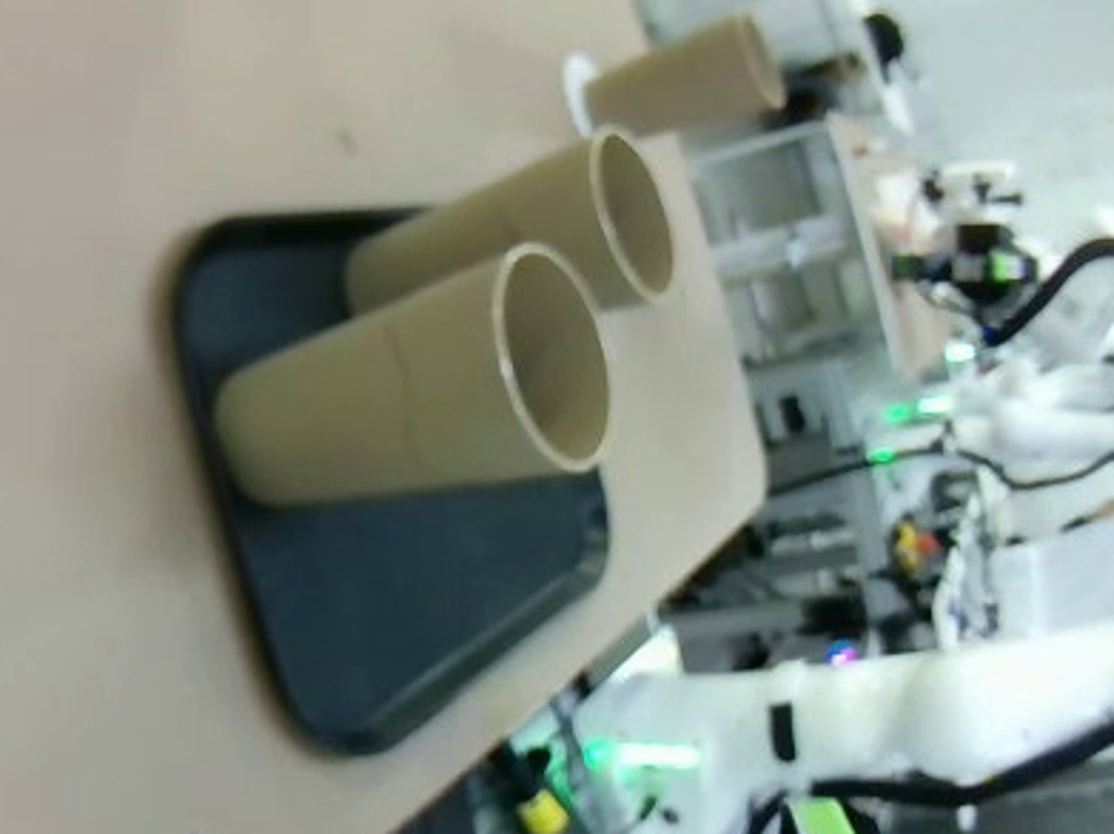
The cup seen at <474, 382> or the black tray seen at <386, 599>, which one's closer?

the cup

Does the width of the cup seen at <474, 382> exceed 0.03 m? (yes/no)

yes

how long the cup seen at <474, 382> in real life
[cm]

16.3 cm

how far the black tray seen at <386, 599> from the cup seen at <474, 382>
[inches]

7.7 in

